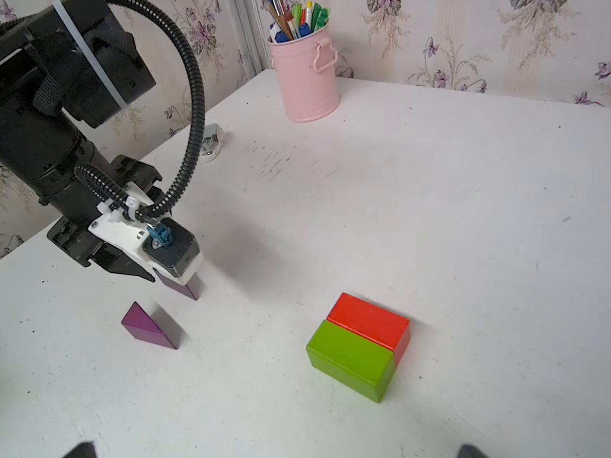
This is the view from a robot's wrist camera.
[request] How wide is the green brick at <343, 353>, so I know how far to open the claw?
[reply] 36 millimeters.
[request] how long is the thing, the green brick at <343, 353>
[reply] 64 millimeters.
